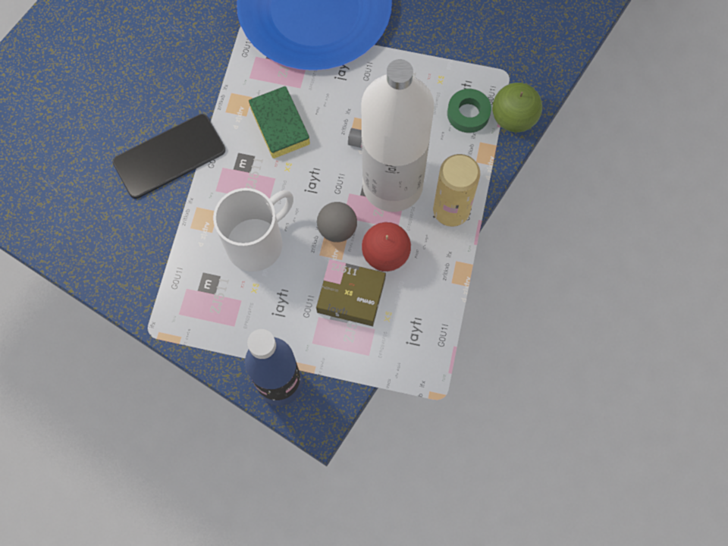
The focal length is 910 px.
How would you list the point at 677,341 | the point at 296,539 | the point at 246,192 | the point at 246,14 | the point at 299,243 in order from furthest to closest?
the point at 677,341, the point at 296,539, the point at 246,14, the point at 299,243, the point at 246,192

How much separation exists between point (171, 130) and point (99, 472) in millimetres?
904

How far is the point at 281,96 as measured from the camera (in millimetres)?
1332

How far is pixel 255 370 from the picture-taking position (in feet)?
3.491

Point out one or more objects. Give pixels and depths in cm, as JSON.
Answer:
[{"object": "ball", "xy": [337, 221], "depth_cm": 123.8}, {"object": "box", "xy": [351, 293], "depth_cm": 123.3}]

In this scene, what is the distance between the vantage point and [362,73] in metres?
1.372

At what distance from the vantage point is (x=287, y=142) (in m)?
1.308

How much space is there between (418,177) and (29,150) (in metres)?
0.580

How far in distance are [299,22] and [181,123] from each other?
244 mm

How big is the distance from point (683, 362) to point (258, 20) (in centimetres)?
120.1

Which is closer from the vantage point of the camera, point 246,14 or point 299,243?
point 299,243

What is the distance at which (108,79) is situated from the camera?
1.372 m

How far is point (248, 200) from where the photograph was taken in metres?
1.230

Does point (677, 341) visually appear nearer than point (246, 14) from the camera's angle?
No

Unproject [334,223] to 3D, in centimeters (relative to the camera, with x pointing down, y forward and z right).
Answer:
(-6.8, 123.8, -4.0)

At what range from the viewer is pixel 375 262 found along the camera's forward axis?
1229mm

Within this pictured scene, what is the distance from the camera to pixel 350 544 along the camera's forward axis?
1.872 metres

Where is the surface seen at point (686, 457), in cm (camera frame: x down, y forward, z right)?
(39.2, 192.4, 68.4)
